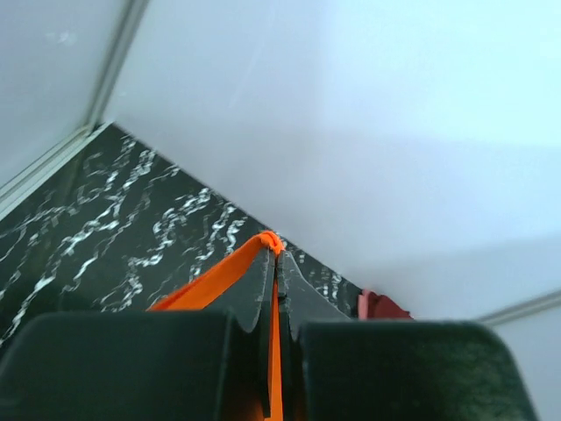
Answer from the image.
Let me know the depth of point (403, 313). No need to be exact. Answer: In this image, the depth of point (403, 313) is roughly 1042 mm.
Which is farther away in this picture, point (400, 120) or point (307, 190)? Answer: Of point (400, 120) and point (307, 190), the camera is farther from point (307, 190).
Depth estimate for point (268, 137), please. No need to be exact. Answer: Judging by eye, point (268, 137) is 748 mm from the camera.
Point (314, 142) and point (522, 55): which of them is farther from the lens? Answer: Between point (314, 142) and point (522, 55), the object deeper in the scene is point (314, 142).
